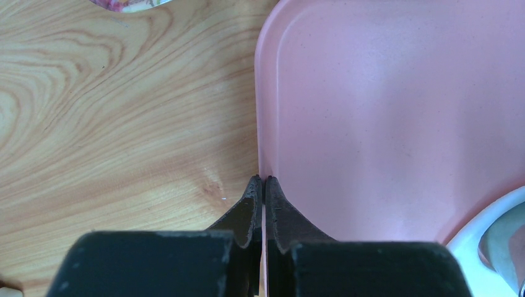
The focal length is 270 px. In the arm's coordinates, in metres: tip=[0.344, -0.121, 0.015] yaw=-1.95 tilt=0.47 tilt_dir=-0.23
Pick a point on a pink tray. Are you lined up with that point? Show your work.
Pink tray: pixel (390, 75)
Spot straight below the gripper: (265, 177)
Offset right in the picture ≈ 0.058 m
Offset up in the picture ≈ 0.060 m
Picture right, in the arm's axes = (cos(yaw), sin(yaw)) = (cos(-1.95), sin(-1.95)) = (-0.370, -0.929)
Picture up, in the arm's axes = (-sin(yaw), cos(yaw)) = (0.929, -0.370)
Move = offset right × picture right + offset up × picture up = 0.058 × (-0.370, -0.929) + 0.060 × (0.929, -0.370) = (0.034, -0.076) m
New position = tip + move = (0.344, -0.121) + (0.034, -0.076) = (0.378, -0.197) m
Distance to move = √(0.034² + (-0.076)²) = 0.083 m
Lined up (within 0.02 m)? 0.083 ≥ 0.02, so no
